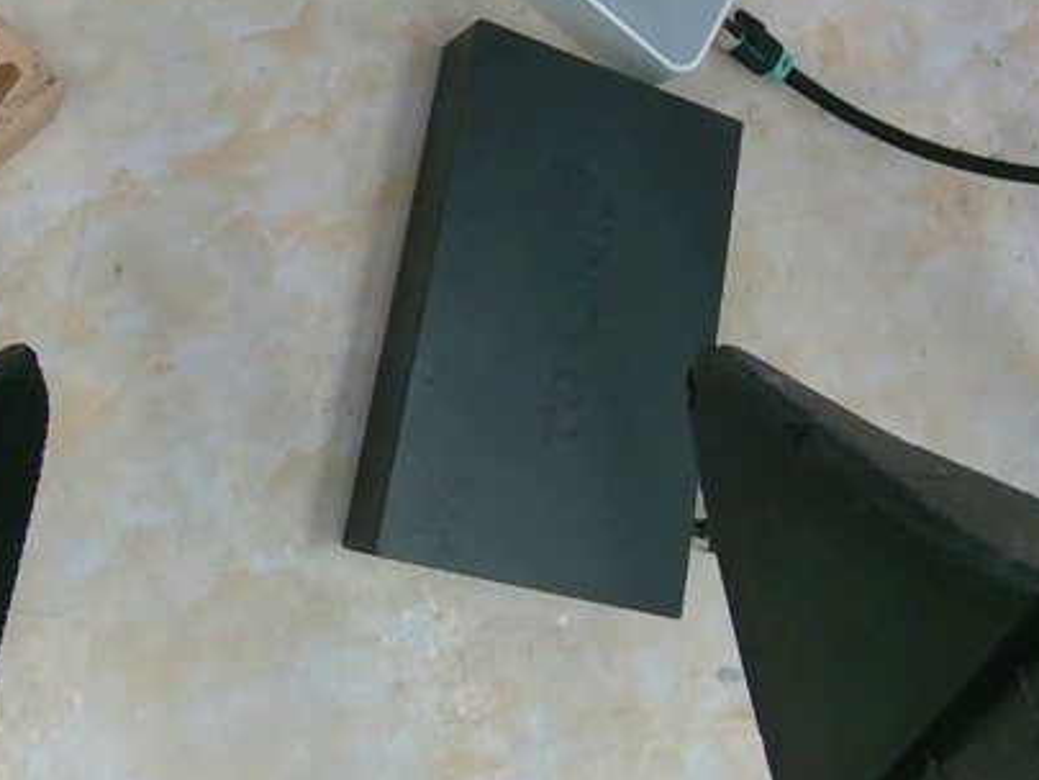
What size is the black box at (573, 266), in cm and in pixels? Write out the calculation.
True size ≈ 15.6 cm
Edges: (510, 584), (612, 73)
Size in the image = √((612 - 510)² + (584 - 73)²) = 521 px
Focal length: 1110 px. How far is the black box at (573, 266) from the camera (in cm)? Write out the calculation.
Depth = focal length · true size / size in the image = 1110 · 15.6 / 521 = 33.2 cm
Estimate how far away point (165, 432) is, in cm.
30.1
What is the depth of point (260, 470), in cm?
30.9
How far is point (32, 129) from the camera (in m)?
0.29
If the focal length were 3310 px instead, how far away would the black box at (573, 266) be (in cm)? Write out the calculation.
Depth = focal length · true size / size in the image = 3310 · 15.6 / 521 = 99.1 cm
